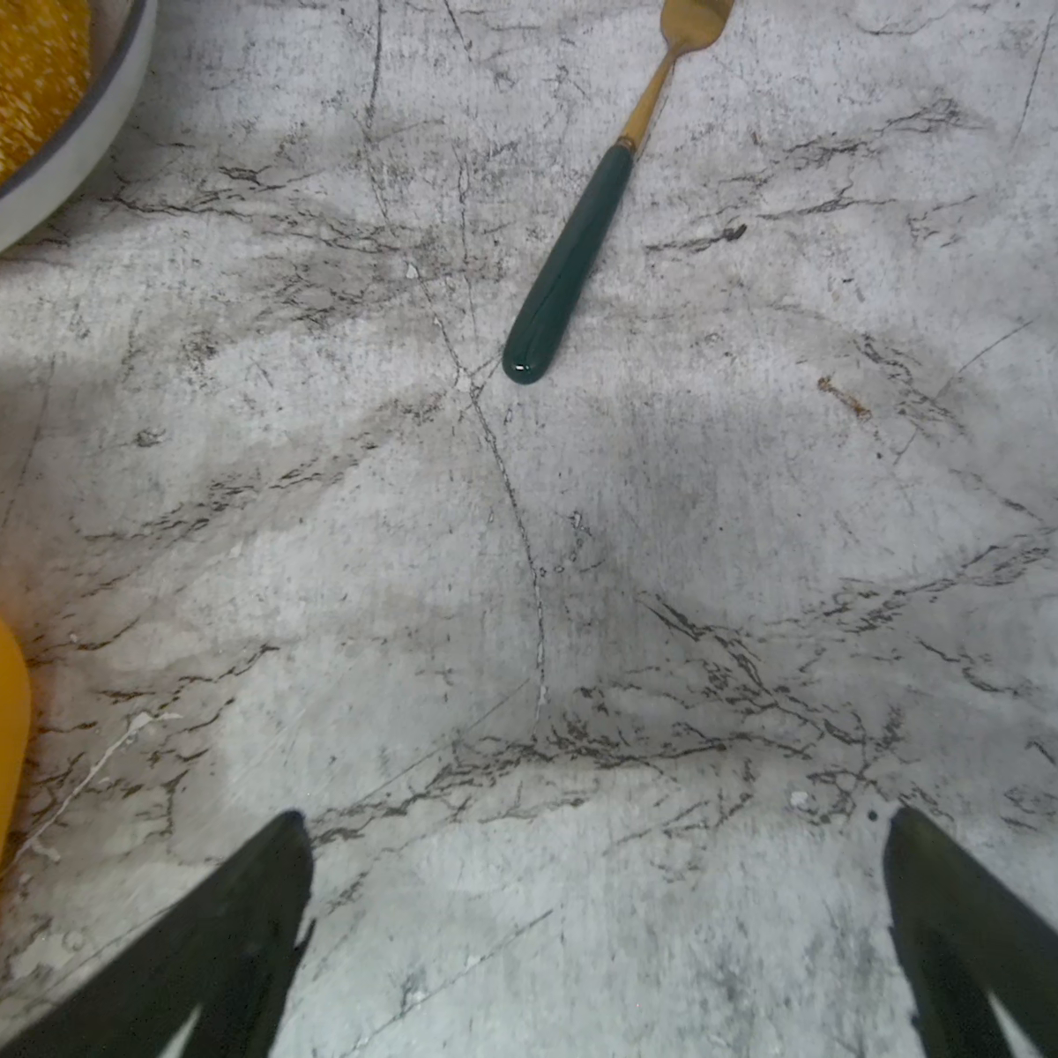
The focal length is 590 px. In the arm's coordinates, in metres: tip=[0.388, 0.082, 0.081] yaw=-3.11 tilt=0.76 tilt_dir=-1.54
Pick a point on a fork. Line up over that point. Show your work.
Fork: pixel (570, 265)
Where the gripper would land: (601, 793)
Gap right in the image ~ -0.011 m
Gap up in the image ~ 0.146 m
Image right, in the arm's axes = (cos(yaw), sin(yaw)) = (cos(-3.11), sin(-3.11)) = (-1.000, -0.032)
Image up, in the arm's axes = (-sin(yaw), cos(yaw)) = (0.032, -1.000)
Move = gap right * image right + gap up * image up = -0.011 * (-1.000, -0.032) + 0.146 * (0.032, -1.000) = (0.016, -0.146) m
Goal = tip + move = (0.388, 0.082) + (0.016, -0.146) = (0.404, -0.064) m
Length of the move = sqrt(0.016**2 + (-0.146)**2) = 0.147 m
Already lined up (within 0.02 m)? 0.147 >= 0.02, so no
